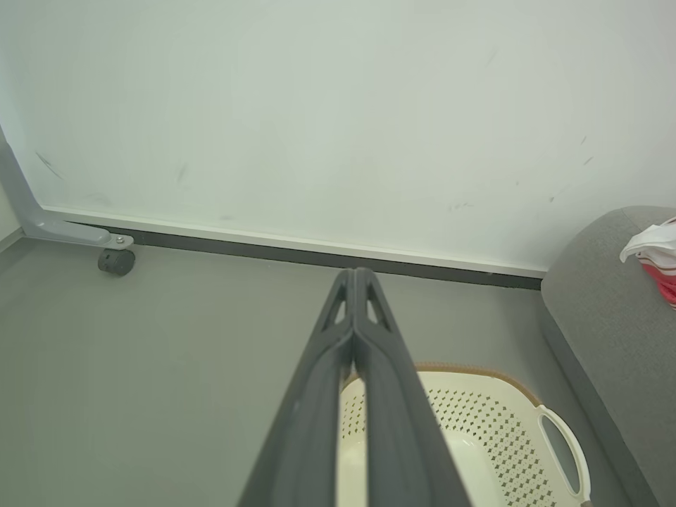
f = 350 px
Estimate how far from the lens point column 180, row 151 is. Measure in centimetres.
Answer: I'd estimate 65.4 centimetres.
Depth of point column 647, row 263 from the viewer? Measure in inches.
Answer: Depth: 17.8 inches.
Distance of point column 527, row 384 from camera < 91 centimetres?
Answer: Yes
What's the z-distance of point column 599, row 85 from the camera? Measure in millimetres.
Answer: It's roughly 562 millimetres from the lens.
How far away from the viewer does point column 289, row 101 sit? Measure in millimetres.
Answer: Close to 598 millimetres.
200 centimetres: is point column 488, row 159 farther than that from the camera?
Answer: No
